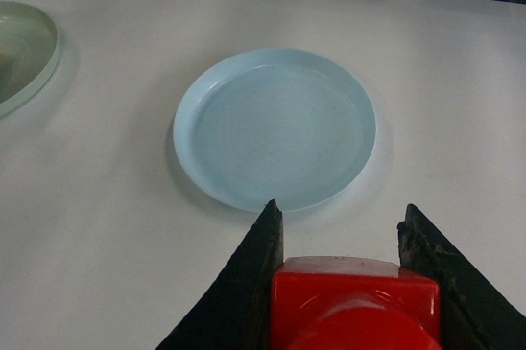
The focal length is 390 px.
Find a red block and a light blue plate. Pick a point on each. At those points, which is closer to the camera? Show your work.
Red block: pixel (355, 303), depth: about 7.0 cm
Light blue plate: pixel (274, 128), depth: about 36.5 cm
Comparison: 7.0 < 36.5
Closer to the camera: red block
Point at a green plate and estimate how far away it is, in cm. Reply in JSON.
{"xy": [20, 53], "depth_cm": 41.4}
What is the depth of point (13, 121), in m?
0.37
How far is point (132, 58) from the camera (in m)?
0.42
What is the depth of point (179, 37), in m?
0.44
